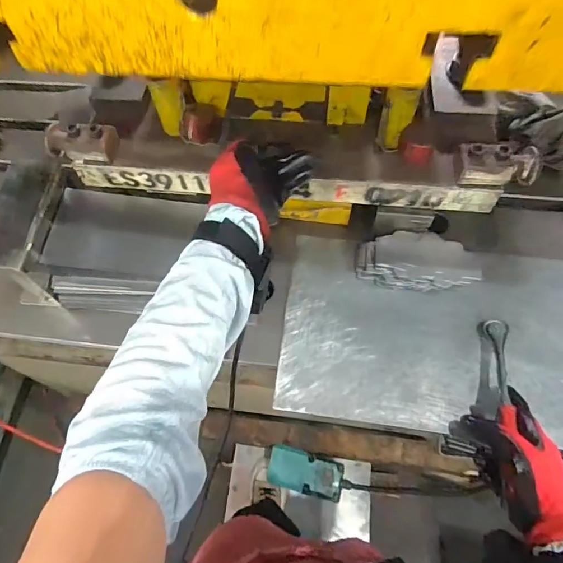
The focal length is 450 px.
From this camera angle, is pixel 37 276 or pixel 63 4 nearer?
pixel 63 4

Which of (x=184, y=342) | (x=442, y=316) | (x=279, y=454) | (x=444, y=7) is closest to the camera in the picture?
(x=444, y=7)

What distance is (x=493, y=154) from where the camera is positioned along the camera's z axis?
0.532m

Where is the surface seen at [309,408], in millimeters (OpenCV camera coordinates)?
(35, 161, 582)

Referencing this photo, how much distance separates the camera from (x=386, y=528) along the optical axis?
1.371m

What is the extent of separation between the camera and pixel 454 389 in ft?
1.933

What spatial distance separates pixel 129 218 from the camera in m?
0.639

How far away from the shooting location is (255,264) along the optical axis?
42.7 cm

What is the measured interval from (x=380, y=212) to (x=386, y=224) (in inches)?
0.96

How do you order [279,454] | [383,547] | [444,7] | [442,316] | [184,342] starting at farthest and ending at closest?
[383,547] > [279,454] > [442,316] > [184,342] > [444,7]

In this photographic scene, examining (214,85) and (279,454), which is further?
(279,454)

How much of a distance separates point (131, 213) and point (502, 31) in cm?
52.5

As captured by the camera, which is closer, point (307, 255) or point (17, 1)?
point (17, 1)

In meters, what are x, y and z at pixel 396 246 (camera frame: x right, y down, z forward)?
(0.169, -0.053, 0.664)

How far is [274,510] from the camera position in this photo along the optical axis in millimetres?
1204

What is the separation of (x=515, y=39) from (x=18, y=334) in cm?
71.7

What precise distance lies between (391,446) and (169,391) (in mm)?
1135

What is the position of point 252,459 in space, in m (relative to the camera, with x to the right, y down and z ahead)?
(-0.087, 0.517, 1.336)

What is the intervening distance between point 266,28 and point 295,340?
43.1 centimetres

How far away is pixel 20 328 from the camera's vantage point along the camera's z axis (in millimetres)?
674

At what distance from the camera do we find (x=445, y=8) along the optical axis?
23.4 cm

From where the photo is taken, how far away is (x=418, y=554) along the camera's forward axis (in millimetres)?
1292

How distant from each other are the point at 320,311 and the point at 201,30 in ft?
1.442
